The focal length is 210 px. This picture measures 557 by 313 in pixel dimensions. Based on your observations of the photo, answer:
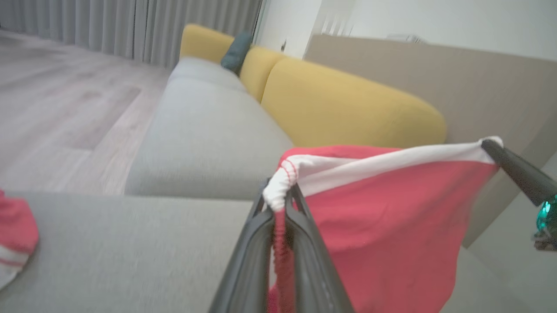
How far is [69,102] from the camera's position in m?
1.31

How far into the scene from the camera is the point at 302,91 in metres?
1.04

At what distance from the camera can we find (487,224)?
0.77m

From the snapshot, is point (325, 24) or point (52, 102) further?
point (325, 24)

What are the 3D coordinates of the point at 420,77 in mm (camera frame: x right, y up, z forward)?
(577, 363, 848)

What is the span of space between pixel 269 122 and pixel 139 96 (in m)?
1.41

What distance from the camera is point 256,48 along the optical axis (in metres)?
2.04

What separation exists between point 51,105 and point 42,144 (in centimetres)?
50.9

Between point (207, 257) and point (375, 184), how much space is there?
246 millimetres

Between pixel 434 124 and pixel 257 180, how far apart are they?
0.57 m

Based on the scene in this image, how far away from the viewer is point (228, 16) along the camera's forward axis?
10.148 feet

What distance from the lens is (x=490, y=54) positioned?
636 millimetres

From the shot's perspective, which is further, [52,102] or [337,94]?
[52,102]

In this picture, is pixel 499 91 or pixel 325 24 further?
pixel 325 24

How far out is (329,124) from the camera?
808mm

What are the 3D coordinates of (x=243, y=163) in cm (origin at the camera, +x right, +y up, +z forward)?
(-10.2, 0.8, 61.1)

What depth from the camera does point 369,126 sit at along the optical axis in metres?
0.64
